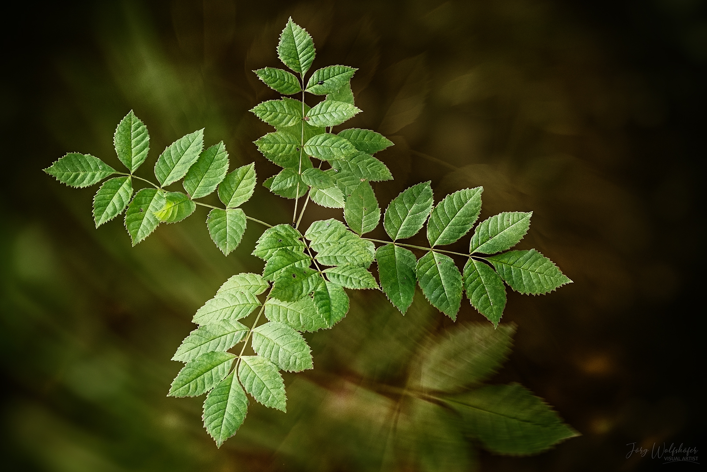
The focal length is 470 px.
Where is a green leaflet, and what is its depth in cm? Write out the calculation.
Pixel: (510, 419)
Edges: (445, 399), (576, 435)
Size in the image = sqrt((576 - 445)**2 + (435 - 399)**2) = 136 px
Actual size ~ 6.0 cm
Depth = focal length * actual size / size in the image = 470 * 6.0 / 136 = 20.7 cm
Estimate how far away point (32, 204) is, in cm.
21.2
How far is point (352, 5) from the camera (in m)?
0.22
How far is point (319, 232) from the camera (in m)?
0.17
